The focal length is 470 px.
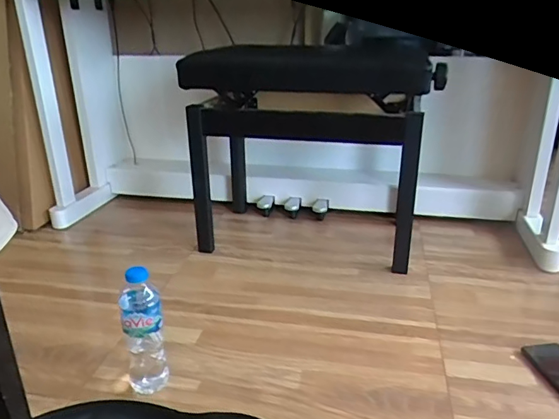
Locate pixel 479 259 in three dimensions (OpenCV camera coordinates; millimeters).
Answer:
(493, 122, 1164)

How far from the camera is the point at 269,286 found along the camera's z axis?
108.0cm

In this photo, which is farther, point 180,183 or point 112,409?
point 180,183

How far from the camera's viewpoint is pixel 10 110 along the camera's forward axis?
4.273ft

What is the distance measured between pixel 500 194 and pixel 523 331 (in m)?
0.504

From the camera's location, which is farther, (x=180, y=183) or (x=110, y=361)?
(x=180, y=183)

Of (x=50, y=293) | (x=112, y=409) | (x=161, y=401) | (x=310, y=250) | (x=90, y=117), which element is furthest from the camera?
(x=90, y=117)

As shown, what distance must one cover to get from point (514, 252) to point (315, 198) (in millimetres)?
564

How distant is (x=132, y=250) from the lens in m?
1.292

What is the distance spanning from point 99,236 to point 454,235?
1017mm

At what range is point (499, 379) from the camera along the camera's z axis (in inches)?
31.28

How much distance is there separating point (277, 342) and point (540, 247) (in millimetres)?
656

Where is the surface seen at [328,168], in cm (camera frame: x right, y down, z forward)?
(15.9, -13.2, 153.6)

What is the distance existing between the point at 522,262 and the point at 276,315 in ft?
2.077

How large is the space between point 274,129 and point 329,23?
40.05 inches

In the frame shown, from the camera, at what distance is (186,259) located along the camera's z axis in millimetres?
1202

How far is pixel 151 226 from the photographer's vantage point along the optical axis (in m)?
1.396

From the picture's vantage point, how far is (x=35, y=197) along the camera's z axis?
1.383 metres

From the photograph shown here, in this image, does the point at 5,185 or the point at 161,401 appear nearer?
the point at 161,401

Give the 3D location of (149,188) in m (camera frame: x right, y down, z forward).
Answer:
(-0.420, -0.068, 1.531)

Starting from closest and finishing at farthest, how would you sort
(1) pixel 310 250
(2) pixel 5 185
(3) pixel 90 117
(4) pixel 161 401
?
(4) pixel 161 401, (1) pixel 310 250, (2) pixel 5 185, (3) pixel 90 117

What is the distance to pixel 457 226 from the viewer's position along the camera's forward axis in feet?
4.394

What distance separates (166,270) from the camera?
1149 mm
